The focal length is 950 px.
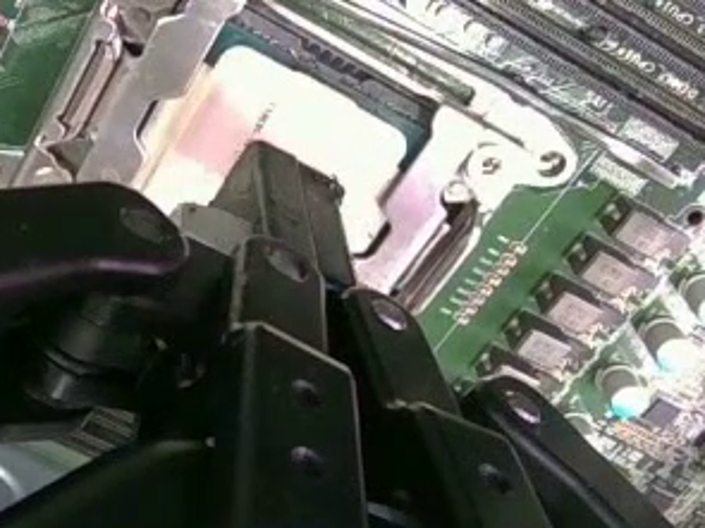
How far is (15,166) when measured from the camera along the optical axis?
0.594ft

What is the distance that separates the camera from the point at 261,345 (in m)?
0.100

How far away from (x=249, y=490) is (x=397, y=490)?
1.20 inches

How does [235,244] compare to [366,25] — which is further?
[366,25]

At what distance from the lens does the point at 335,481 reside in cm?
8.5

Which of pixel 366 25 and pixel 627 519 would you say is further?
pixel 366 25

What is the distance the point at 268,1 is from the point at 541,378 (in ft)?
0.341

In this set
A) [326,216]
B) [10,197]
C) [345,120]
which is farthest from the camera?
[345,120]

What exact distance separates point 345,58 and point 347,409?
92 mm

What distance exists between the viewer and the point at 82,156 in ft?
0.583

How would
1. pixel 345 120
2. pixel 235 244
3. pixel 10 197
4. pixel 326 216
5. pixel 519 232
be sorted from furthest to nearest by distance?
pixel 519 232
pixel 345 120
pixel 326 216
pixel 235 244
pixel 10 197

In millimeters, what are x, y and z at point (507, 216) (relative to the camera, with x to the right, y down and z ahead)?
(30, -10, 196)

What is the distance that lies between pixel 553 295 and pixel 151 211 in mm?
108

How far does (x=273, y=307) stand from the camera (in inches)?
4.48

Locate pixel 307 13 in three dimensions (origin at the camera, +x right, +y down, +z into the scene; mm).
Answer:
(-8, -45, 169)

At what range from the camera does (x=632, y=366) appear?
0.709ft

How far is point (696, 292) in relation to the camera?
0.204 m

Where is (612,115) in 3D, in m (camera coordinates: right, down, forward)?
(0.048, -0.028, 0.187)

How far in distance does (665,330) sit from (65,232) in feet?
0.472

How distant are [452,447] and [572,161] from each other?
102 mm

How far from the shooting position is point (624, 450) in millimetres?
230

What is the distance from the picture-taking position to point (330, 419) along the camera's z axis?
9.4 centimetres

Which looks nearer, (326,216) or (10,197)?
(10,197)
